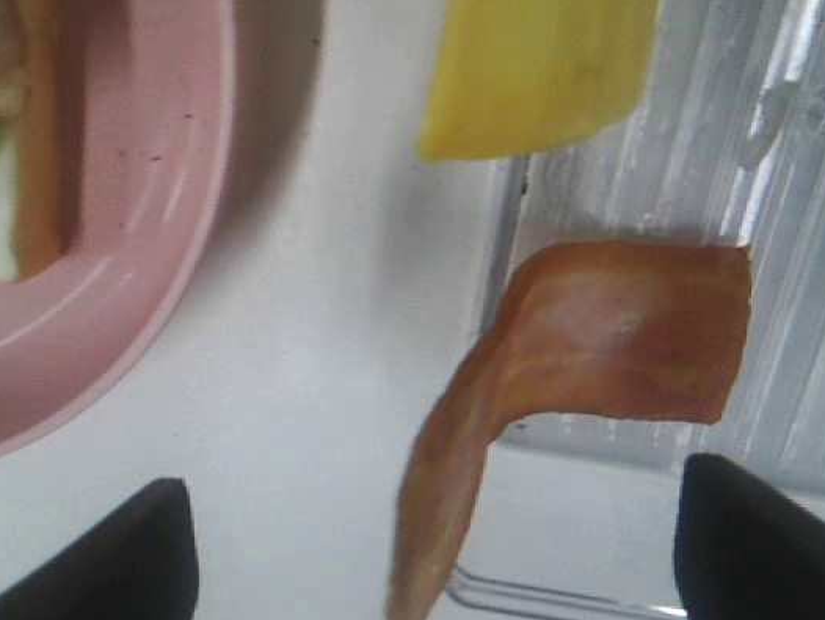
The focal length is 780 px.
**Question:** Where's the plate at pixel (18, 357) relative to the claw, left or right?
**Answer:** left

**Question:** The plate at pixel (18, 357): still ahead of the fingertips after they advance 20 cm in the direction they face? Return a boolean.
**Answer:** False

